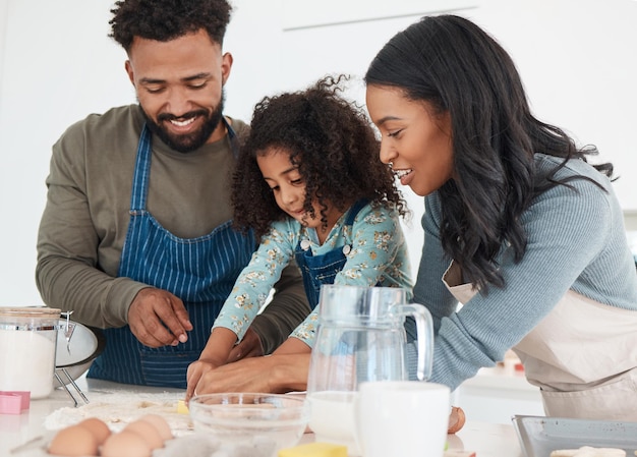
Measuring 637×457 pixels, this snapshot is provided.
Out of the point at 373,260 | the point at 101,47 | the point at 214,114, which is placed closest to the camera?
the point at 373,260

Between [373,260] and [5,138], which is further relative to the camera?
[5,138]

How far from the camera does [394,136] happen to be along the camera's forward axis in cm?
111

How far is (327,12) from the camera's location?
278cm

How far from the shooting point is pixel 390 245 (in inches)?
56.8

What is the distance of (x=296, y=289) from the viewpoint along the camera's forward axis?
1.71m

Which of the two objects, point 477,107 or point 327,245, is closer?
point 477,107

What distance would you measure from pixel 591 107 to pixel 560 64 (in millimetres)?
178

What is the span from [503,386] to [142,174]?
5.09 feet

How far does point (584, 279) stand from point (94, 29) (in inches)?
106

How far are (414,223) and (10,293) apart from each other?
1.82m

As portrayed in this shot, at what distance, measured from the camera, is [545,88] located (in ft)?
8.10

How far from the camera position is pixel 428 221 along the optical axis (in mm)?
1313

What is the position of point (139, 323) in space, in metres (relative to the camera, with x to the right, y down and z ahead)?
(-0.34, 0.18, 1.40)

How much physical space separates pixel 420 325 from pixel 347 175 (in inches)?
32.8

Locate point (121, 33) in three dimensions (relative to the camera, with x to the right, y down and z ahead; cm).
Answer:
(-44, -44, 164)

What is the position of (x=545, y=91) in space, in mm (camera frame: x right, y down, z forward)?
(766, -462, 2471)

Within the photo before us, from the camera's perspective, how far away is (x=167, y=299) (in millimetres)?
1413

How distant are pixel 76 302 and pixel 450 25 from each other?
942 mm

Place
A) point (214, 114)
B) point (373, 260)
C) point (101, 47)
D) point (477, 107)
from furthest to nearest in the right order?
point (101, 47) → point (214, 114) → point (373, 260) → point (477, 107)

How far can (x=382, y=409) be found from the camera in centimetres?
62

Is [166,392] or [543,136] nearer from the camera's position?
[543,136]

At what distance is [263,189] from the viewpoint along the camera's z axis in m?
1.61
